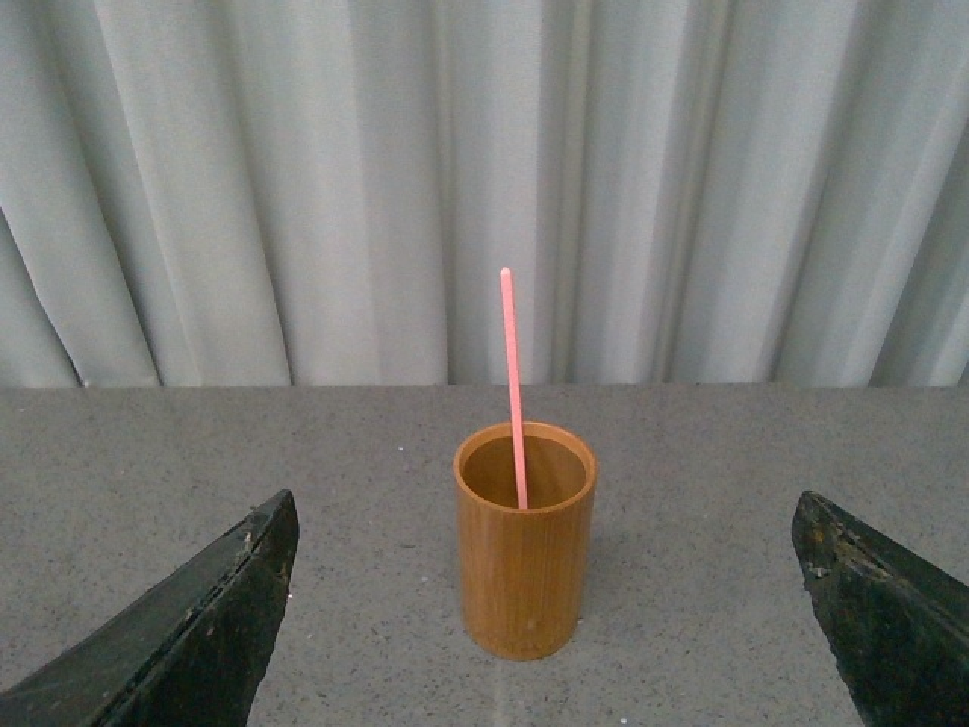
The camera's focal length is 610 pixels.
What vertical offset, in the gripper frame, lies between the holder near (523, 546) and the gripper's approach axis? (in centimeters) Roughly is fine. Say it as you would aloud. down eighteen centimetres
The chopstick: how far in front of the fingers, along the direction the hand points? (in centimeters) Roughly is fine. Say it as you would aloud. twenty-five centimetres
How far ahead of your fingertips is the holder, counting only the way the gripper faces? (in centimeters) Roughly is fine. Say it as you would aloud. sixteen centimetres
